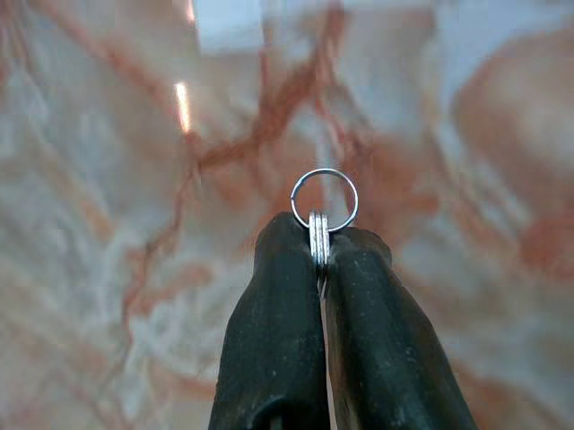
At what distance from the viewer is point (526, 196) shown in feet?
0.43

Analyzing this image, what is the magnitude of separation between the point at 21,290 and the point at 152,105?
0.25 metres

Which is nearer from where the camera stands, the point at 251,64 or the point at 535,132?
the point at 535,132

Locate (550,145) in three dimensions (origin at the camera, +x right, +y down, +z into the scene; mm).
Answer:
(87, -23, 121)

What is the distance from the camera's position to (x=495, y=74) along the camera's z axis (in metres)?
0.12

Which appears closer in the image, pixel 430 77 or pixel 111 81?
pixel 430 77

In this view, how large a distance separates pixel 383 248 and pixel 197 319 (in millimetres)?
184

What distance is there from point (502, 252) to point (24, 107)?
0.26 m

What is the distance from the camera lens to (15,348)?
0.40 metres

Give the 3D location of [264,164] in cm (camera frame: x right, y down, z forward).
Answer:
(-1.2, -2.3, 16.8)

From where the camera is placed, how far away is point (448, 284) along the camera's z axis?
0.16 metres

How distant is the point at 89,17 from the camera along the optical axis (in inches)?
6.70

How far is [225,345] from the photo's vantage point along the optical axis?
0.06 metres

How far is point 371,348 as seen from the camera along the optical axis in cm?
5.7

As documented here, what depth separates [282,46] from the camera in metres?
0.14

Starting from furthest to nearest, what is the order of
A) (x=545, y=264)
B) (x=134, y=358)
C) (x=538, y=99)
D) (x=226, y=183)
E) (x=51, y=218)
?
(x=134, y=358) → (x=51, y=218) → (x=226, y=183) → (x=545, y=264) → (x=538, y=99)

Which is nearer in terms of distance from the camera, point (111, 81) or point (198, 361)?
point (111, 81)

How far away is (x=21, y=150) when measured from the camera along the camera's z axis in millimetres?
229

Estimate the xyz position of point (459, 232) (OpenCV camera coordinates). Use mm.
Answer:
(68, 7, 145)

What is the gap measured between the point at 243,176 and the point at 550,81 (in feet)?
0.41

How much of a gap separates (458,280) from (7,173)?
0.28m

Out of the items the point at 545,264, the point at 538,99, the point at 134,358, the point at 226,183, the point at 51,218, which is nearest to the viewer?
the point at 538,99

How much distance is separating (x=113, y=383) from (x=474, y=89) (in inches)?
14.62
